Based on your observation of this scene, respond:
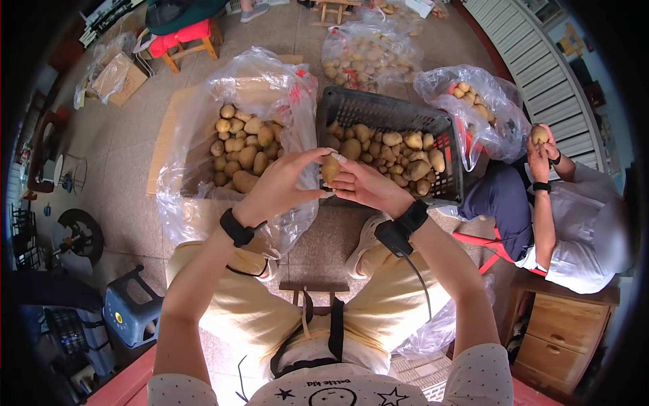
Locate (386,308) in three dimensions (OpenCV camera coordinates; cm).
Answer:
(13.9, 20.7, 40.8)

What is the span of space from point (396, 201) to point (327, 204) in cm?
50.3

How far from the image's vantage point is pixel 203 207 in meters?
0.451

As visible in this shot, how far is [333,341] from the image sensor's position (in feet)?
1.247

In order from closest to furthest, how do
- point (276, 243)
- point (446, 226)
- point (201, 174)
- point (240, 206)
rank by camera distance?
point (240, 206)
point (276, 243)
point (201, 174)
point (446, 226)

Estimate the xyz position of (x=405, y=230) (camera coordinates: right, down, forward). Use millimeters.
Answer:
(135, 27, 323)

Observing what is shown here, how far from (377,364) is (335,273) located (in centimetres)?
45.1

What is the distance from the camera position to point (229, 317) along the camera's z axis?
0.324m

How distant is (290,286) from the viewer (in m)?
0.772

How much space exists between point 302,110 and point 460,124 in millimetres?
545

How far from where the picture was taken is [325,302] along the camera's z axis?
2.578 feet

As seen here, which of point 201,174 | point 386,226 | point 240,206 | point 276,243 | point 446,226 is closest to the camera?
point 240,206

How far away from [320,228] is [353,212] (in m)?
0.152

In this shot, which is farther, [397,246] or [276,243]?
[276,243]

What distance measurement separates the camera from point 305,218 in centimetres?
47.7

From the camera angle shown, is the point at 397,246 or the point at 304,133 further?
the point at 304,133

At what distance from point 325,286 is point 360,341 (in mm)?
383

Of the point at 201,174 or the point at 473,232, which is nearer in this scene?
the point at 201,174

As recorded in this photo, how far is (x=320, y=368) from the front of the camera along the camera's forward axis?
0.299 meters

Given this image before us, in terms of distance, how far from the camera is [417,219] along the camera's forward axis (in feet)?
1.010

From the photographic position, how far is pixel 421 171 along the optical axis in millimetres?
682

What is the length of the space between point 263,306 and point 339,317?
191 mm

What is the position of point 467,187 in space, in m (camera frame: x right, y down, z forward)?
(0.807, -0.149, 0.952)
